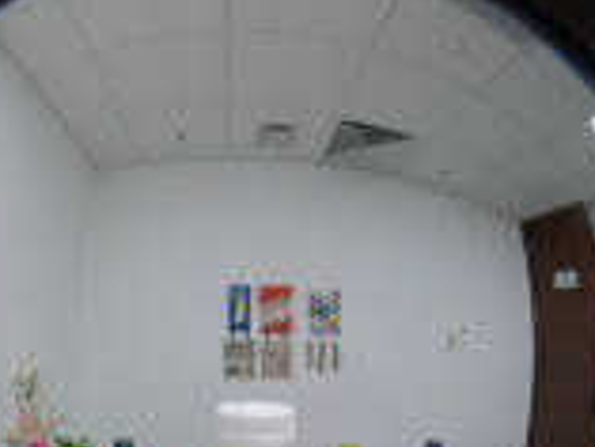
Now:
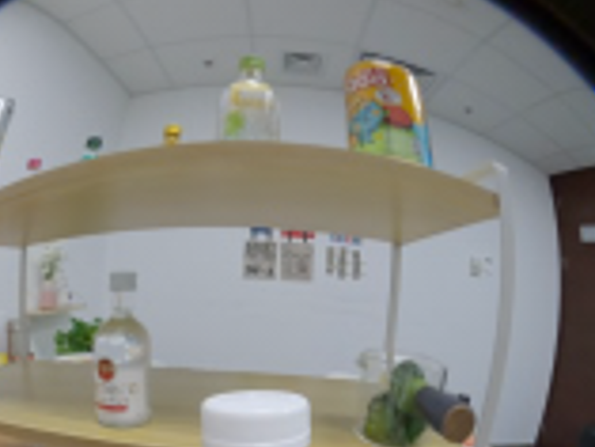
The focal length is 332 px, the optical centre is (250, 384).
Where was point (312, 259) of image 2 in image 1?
[292, 356]
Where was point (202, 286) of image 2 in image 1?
[182, 388]
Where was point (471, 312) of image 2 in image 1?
[448, 385]
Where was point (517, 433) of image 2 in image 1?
out of view
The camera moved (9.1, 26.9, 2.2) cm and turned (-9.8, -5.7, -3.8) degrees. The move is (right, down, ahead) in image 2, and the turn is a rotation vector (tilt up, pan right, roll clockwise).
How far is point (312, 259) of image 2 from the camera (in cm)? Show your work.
Match in image 1: (292, 356)
Lens distortion: too large to triangulate
Depth by eye ≈ 186.2 cm
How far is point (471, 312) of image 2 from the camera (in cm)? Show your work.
Match in image 1: (448, 385)
Lens distortion: too large to triangulate
Depth by eye ≈ 186.1 cm
